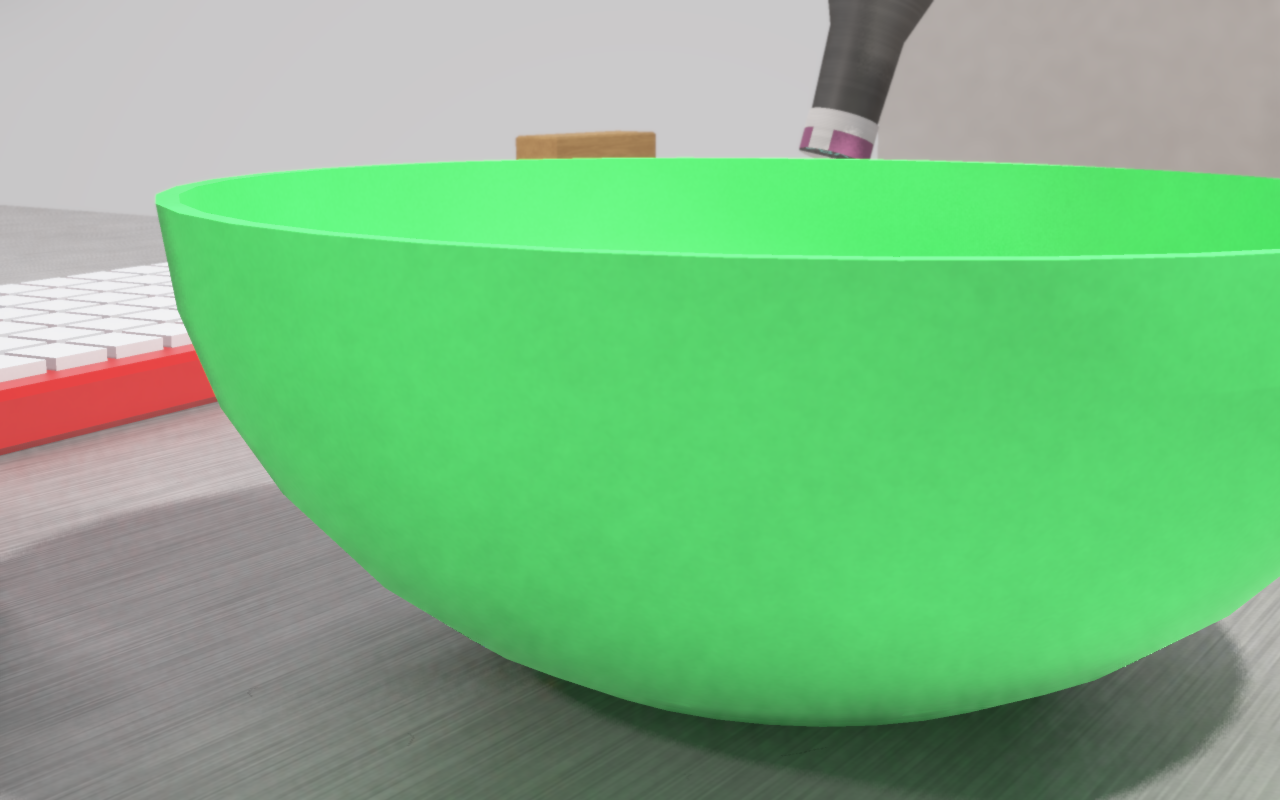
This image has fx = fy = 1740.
[request] distance the bowl seen at (764,412) and the point at (1038,336)
[reply] Roughly 0.027 m.
[request] Please tell me the depth of the bowl seen at (764,412) as seen from the camera.
[reply] Roughly 0.168 m.
[request] What is the distance between the camera and the point at (1038,336)?
[reply] Roughly 0.165 m.
[request] Is the point at (1091,675) more than 0.12 m from where the picture was taken? Return a boolean.
[reply] True
[request] Need to know the nearer one: the point at (663,349) or the point at (421,720).
[reply] The point at (663,349).
[request] depth from camera for the point at (228,399)
[reply] Roughly 0.216 m.
[request] Estimate depth: the point at (966,94).
[reply] Roughly 4.871 m.
[request] How far does the camera sit from the point at (1020,374)?
[reply] Roughly 0.166 m.
